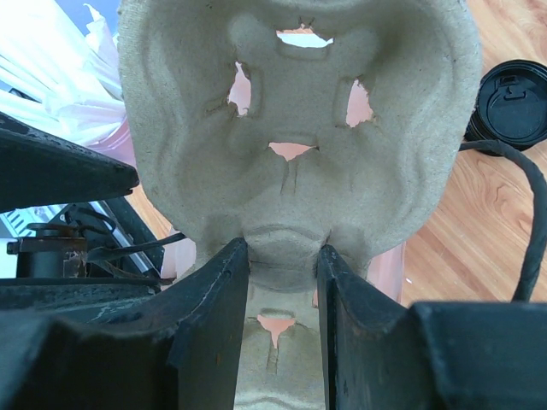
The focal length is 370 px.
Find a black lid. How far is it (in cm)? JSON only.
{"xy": [520, 110], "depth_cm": 39.0}
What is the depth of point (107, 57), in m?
0.322
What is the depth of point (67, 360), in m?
0.038
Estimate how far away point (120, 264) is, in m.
0.494
